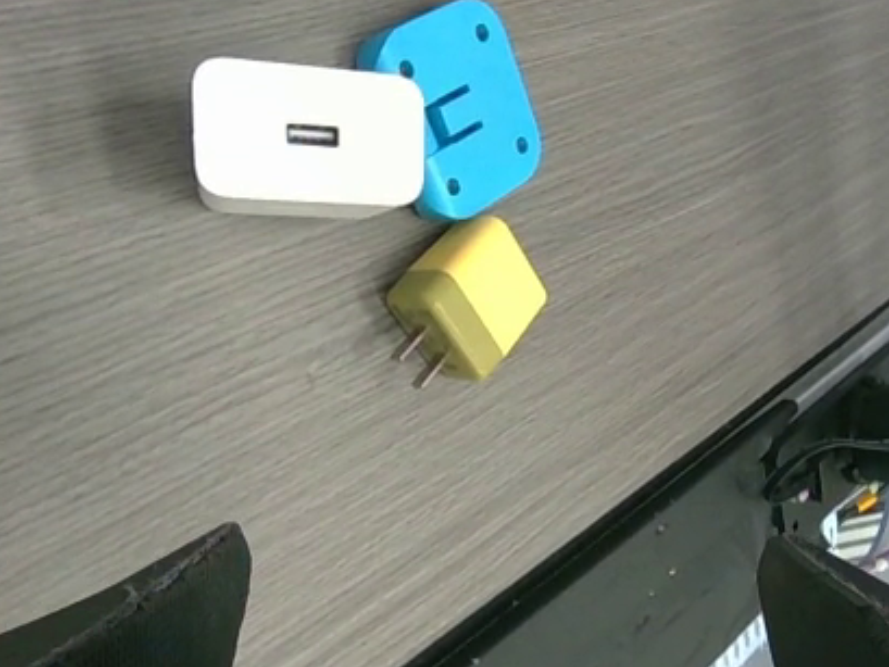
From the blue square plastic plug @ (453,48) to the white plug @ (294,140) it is four inches.
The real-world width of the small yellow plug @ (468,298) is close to two inches.
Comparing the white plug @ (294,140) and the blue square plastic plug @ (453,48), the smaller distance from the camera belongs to the white plug.
